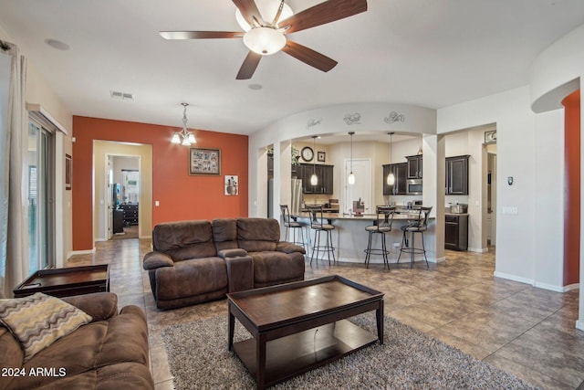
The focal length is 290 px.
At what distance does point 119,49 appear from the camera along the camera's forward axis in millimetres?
3309

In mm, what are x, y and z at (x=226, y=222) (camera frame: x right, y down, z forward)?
(-934, 392, 4199)

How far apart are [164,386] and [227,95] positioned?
13.6 feet

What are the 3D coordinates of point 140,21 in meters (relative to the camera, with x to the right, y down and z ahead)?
(-1.42, -1.64, 2.77)

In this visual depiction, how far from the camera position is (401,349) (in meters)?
2.38

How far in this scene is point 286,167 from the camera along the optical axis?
6.62 m

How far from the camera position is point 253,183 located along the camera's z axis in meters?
7.82

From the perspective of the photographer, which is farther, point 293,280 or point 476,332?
point 293,280

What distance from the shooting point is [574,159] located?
3.93 meters

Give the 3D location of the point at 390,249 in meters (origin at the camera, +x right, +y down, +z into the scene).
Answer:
(1.86, 1.04, 5.57)

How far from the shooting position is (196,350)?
238cm

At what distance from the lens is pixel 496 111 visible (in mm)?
4629

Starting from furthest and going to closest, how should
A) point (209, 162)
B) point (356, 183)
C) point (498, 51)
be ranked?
point (356, 183) → point (209, 162) → point (498, 51)

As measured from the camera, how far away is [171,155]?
7055 millimetres

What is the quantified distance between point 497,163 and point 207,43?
458cm

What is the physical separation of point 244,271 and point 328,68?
2.43m

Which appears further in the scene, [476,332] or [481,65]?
[481,65]

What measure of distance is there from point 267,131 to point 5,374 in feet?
20.5

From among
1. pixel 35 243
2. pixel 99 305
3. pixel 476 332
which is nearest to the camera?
pixel 99 305

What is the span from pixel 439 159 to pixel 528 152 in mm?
1452

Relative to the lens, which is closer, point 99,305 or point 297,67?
point 99,305

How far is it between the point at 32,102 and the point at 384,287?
518cm

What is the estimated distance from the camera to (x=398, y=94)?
15.8ft
